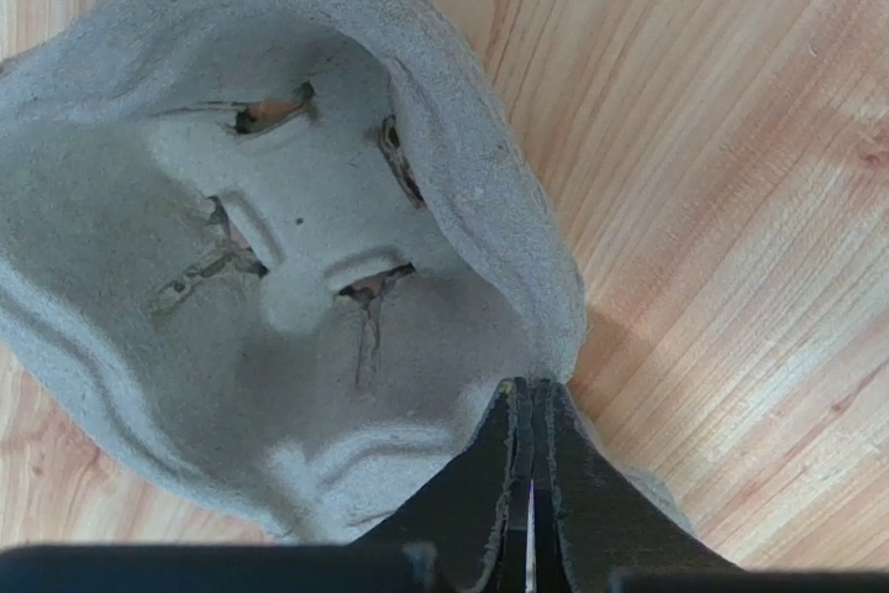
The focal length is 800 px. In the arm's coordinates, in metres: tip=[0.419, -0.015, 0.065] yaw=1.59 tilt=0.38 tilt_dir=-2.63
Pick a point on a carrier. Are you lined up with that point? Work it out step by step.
Carrier: at (277, 225)
Spot straight below the gripper: (580, 270)
Offset right in the picture ≈ -0.062 m
Offset up in the picture ≈ 0.019 m
Picture right, in the arm's axes = (cos(yaw), sin(yaw)) = (cos(1.59), sin(1.59)) = (-0.019, 1.000)
Picture up, in the arm's axes = (-sin(yaw), cos(yaw)) = (-1.000, -0.019)
Move = offset right · picture right + offset up · picture up = -0.062 · (-0.019, 1.000) + 0.019 · (-1.000, -0.019) = (-0.018, -0.062) m
Target = tip + move = (0.419, -0.015) + (-0.018, -0.062) = (0.401, -0.077) m
Length of the move = √((-0.018)² + (-0.062)²) = 0.065 m
Lined up (within 0.02 m)? 0.065 ≥ 0.02, so no
